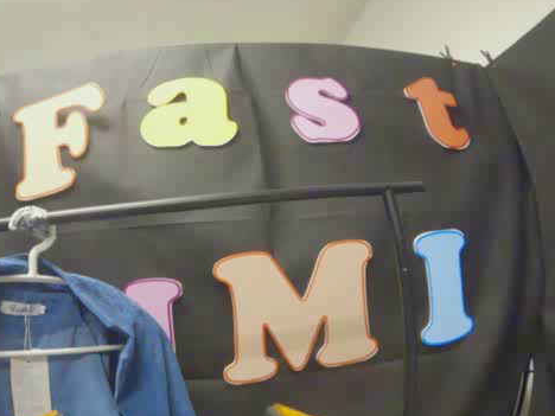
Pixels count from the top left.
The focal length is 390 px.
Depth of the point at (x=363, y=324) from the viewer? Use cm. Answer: 82.4cm
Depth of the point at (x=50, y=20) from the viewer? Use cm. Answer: 139.1cm
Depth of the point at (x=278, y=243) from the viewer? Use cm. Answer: 83.7cm
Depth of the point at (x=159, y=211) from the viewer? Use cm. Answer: 43.4cm
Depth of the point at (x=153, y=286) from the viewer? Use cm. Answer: 74.4cm
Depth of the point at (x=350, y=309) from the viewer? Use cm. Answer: 82.3cm
